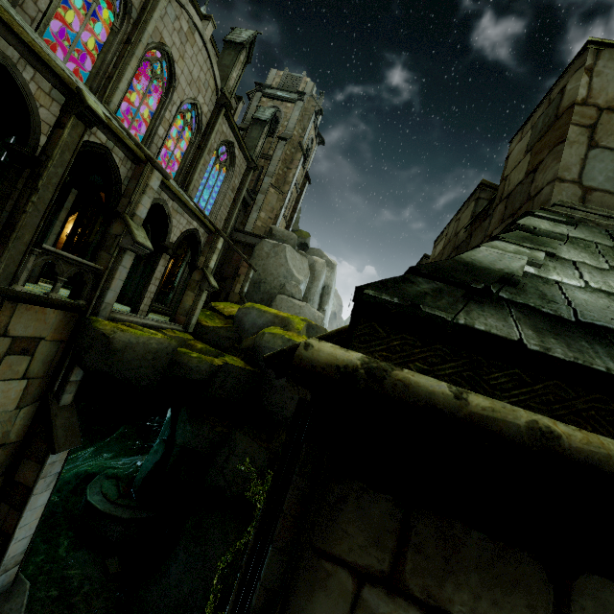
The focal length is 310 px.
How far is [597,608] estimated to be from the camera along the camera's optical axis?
3.41 ft

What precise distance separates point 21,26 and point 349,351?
1030cm

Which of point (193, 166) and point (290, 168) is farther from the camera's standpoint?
point (290, 168)

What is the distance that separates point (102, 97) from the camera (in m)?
11.5

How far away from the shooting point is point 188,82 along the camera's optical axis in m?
15.6

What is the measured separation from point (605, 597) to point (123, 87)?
16445mm

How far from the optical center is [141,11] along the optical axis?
1202 cm

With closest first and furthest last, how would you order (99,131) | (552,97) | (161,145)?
(552,97) → (99,131) → (161,145)

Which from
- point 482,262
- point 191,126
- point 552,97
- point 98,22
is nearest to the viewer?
point 482,262

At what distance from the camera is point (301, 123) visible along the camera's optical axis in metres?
28.6

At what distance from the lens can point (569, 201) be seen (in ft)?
8.46

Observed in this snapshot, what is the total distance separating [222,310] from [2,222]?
1247 cm

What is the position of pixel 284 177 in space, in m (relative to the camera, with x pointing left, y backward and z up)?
(2.05, -27.95, 11.75)

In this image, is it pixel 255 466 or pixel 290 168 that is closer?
pixel 255 466

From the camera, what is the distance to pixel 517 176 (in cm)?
359

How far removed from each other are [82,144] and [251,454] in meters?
12.1

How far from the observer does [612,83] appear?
2818 millimetres

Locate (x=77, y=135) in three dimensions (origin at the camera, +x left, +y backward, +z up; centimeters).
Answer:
(610, -815, 455)

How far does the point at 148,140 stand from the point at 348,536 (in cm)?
1749

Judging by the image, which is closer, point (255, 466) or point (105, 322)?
point (105, 322)

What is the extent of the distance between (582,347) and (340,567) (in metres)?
1.28

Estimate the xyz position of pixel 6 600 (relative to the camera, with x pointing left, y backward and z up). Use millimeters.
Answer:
(8848, -9031, -8622)

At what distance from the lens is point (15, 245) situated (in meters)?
7.57
